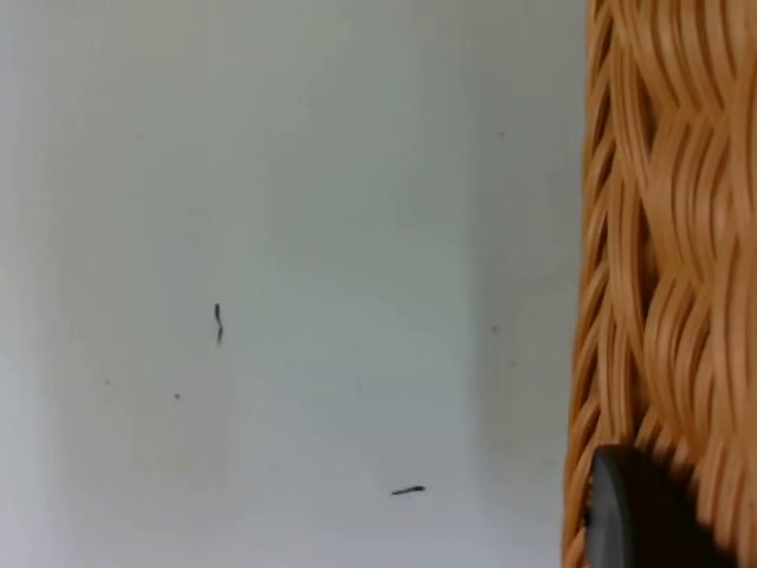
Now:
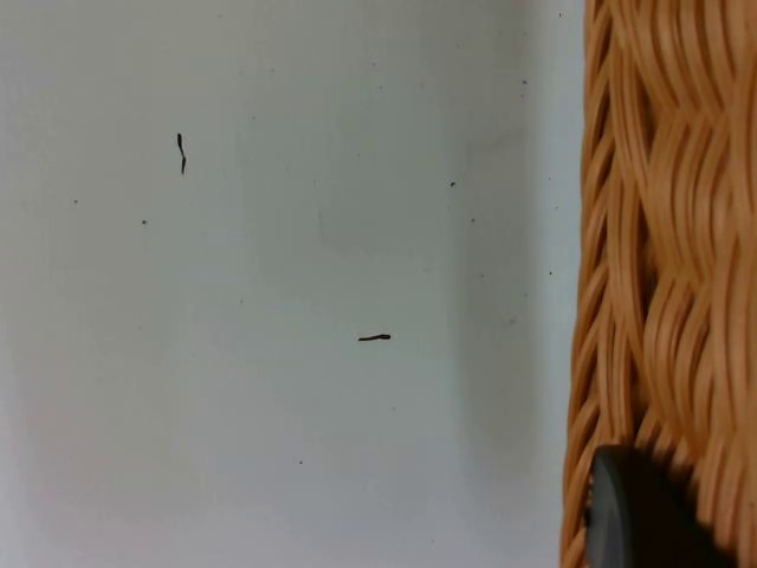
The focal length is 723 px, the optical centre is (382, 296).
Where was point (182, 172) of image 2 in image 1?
[218, 341]
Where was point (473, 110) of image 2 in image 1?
[517, 253]
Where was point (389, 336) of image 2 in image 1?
[423, 488]
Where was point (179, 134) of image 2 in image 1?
[216, 304]
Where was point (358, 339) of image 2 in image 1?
[392, 493]
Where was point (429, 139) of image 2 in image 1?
[471, 285]
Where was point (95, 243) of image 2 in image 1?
[127, 421]
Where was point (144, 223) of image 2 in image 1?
[178, 396]
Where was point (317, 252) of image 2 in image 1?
[353, 410]
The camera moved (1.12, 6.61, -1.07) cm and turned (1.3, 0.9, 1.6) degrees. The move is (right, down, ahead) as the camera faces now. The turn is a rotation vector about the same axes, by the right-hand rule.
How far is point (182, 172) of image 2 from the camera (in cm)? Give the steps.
Same point in image 1: (218, 341)
Lens distortion: small
With the camera's turn undone = (218, 341) rotated by (-1.3, -0.9, -1.6) degrees = (207, 362)
Disparity in y = 362 − 172 = 190 px
Pixels from centre = 362 − 296 = 66 px
Depth = (focal length × move down − pixels from centre × move ahead) ÷ disparity = (723 × 6.61 − 66 × (-1.07)) ÷ 190 = (4779.03 − (-70.62)) ÷ 190 = 4849.65 ÷ 190 = 25.5 cm
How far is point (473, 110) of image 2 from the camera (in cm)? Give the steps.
Same point in image 1: (517, 253)
Lens distortion: small
With the camera's turn undone = (517, 253) rotated by (-1.3, -0.9, -1.6) degrees = (504, 266)
Disparity in y = 266 − 110 = 156 px
Pixels from centre = 266 − 296 = -30 px
Depth = (focal length × move down − pixels from centre × move ahead) ÷ disparity = (723 × 6.61 − (-30) × (-1.07)) ÷ 156 = (4779.03 − 32.1) ÷ 156 = 4746.93 ÷ 156 = 30.4 cm
